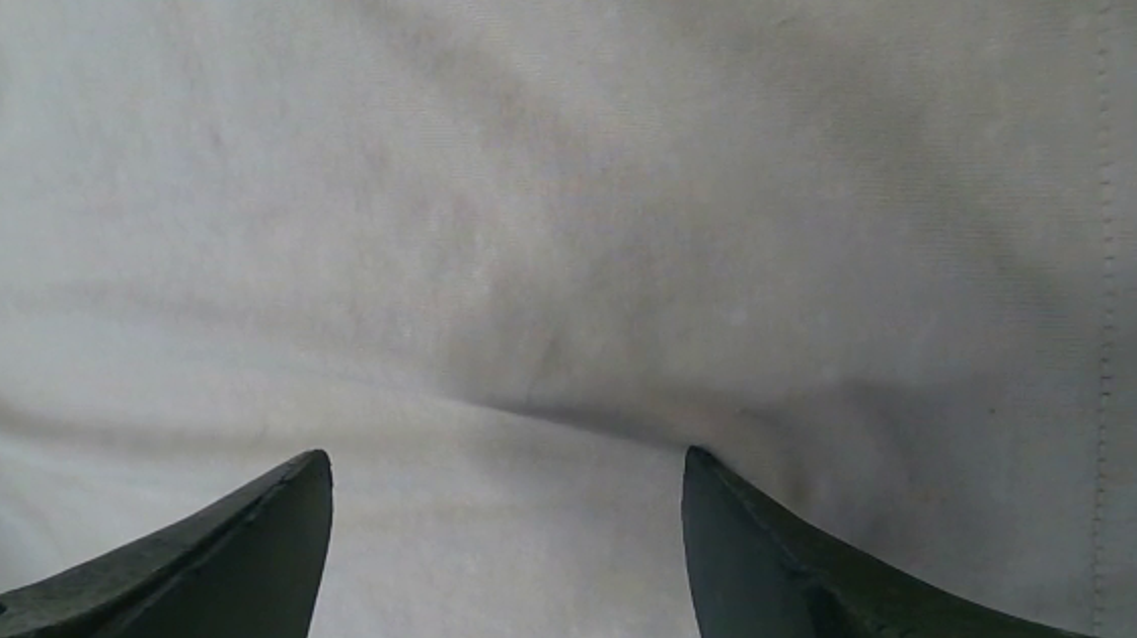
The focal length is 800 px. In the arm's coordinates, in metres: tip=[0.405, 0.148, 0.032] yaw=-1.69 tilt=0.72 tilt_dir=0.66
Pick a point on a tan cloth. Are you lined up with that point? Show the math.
Tan cloth: pixel (775, 177)
Where the gripper would land if it went straight down: (556, 430)
Gap right in the picture ≈ 0.040 m
Gap up in the picture ≈ 0.054 m
Picture right, in the arm's axes = (cos(yaw), sin(yaw)) = (cos(-1.69), sin(-1.69)) = (-0.119, -0.993)
Picture up, in the arm's axes = (-sin(yaw), cos(yaw)) = (0.993, -0.119)
Move = gap right × picture right + gap up × picture up = 0.040 × (-0.119, -0.993) + 0.054 × (0.993, -0.119) = (0.049, -0.046) m
New position = tip + move = (0.405, 0.148) + (0.049, -0.046) = (0.454, 0.102) m
Length of the move = √(0.049² + (-0.046)²) = 0.067 m
Lined up (within 0.02 m)? 0.067 ≥ 0.02, so no
